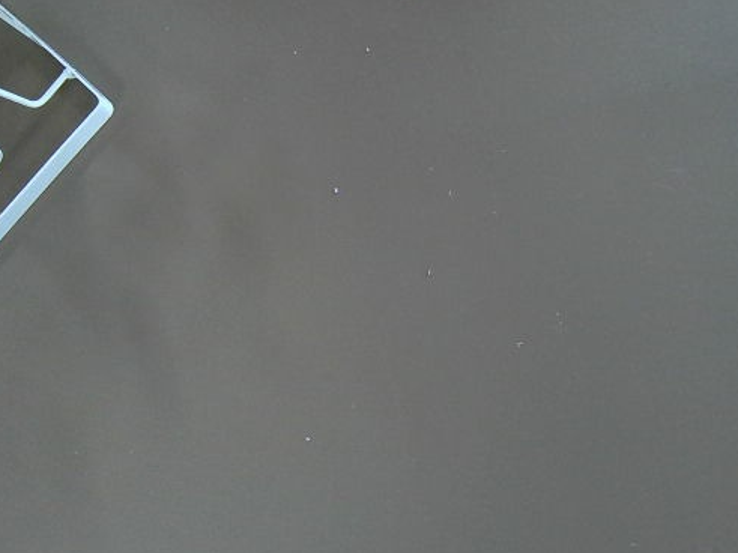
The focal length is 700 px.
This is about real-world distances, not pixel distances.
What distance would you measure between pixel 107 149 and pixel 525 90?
0.229 metres

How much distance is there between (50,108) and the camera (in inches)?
15.59

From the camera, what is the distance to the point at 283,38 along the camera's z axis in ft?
1.268

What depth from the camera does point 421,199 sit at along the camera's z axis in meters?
0.374

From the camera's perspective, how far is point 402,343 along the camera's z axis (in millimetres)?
370

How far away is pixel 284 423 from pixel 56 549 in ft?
0.469

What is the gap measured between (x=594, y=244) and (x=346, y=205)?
13.3cm

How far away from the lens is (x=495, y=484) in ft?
1.182

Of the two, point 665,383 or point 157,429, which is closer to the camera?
point 665,383

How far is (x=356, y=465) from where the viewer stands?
368mm

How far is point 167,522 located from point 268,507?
0.182 feet

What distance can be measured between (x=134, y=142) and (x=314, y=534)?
23.3 cm

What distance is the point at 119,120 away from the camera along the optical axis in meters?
0.393

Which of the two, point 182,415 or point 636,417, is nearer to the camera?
point 636,417

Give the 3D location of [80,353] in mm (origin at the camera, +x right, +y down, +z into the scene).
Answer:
(-157, 42, 387)

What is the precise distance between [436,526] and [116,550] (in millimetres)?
173

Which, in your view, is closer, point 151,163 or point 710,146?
point 710,146

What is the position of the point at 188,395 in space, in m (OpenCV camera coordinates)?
(-0.097, 0.064, 0.379)

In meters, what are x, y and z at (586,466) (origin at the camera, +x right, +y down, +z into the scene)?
(0.113, 0.099, 0.356)

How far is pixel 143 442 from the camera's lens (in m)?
0.380

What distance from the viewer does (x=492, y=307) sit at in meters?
0.366
